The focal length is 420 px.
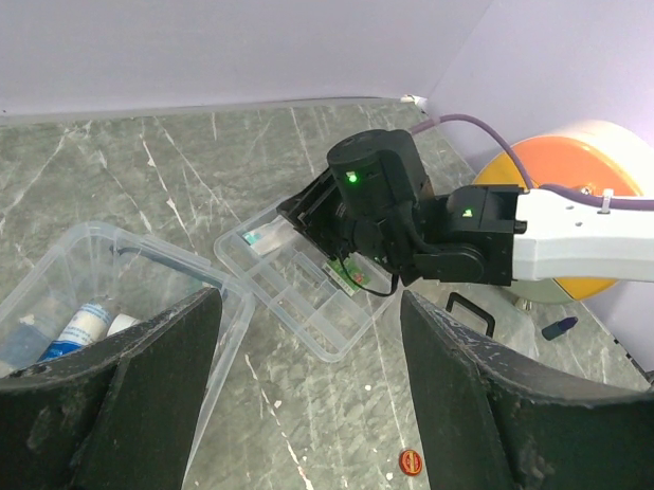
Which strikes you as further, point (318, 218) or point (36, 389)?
point (318, 218)

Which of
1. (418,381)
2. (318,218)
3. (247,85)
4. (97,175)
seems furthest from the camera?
(247,85)

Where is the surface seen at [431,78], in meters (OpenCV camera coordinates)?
(0.234, -0.373, 0.931)

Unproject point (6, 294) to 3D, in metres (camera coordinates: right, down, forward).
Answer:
(-0.313, 0.049, 0.399)

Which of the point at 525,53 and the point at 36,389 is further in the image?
the point at 525,53

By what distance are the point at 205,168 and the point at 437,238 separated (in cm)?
37.5

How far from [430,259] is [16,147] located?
50.3cm

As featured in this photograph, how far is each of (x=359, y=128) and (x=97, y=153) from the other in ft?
1.489

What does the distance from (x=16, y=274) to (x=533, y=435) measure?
0.492m

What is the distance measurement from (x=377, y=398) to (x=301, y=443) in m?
0.108

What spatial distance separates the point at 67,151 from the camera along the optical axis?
1.706 feet

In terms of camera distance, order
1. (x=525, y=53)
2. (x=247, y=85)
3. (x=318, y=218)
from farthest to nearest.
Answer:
1. (x=525, y=53)
2. (x=247, y=85)
3. (x=318, y=218)

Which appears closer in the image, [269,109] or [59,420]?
[59,420]

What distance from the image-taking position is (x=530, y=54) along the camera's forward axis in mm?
771

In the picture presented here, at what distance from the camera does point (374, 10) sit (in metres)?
0.694

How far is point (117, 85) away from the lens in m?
0.578

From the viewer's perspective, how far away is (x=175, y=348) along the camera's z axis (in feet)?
0.356

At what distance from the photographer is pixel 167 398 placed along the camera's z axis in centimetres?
10.5

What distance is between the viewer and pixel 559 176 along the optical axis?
21.15 inches

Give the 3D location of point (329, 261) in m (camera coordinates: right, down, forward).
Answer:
(0.004, 0.023, 0.567)

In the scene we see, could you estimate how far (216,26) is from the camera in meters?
0.580

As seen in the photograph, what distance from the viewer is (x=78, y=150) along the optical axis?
527mm

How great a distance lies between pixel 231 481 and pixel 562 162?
20.83 inches
